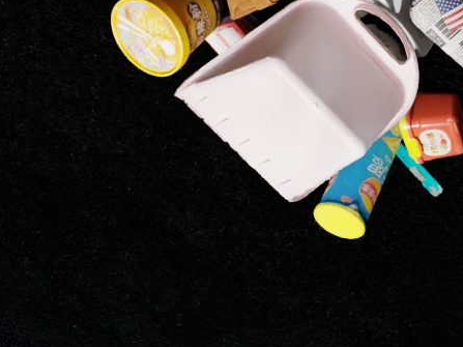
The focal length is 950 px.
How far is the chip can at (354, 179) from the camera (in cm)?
130.7
